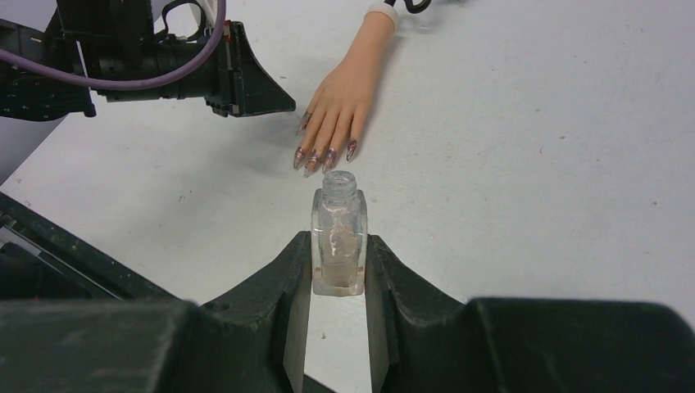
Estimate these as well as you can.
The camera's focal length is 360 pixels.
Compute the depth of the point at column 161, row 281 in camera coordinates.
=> 42.9 centimetres
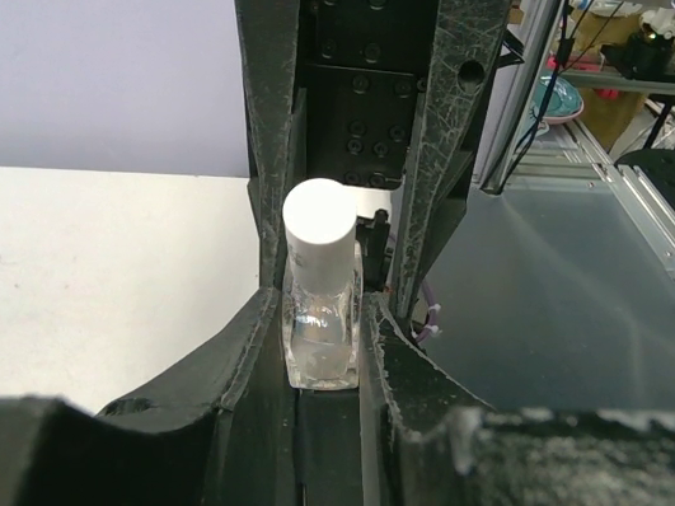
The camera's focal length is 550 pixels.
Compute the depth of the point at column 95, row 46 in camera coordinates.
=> 70.4 centimetres
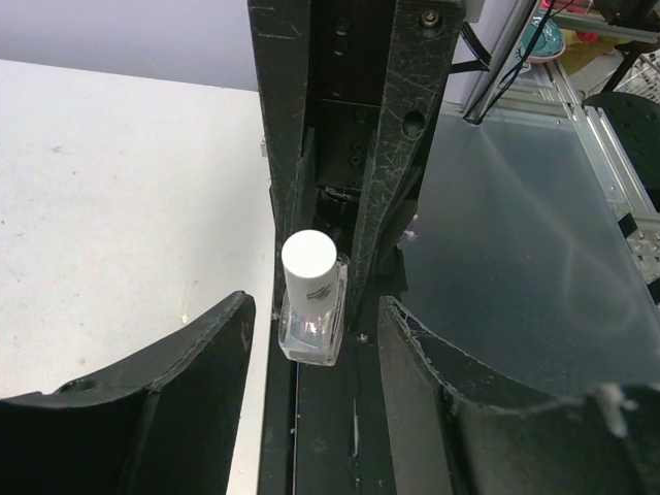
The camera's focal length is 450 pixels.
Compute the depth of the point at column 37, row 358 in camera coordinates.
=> 45.9 centimetres
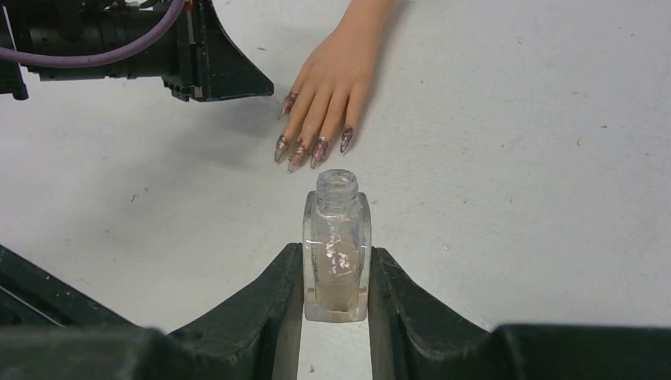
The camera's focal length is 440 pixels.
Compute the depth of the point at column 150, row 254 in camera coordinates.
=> 43.7 centimetres
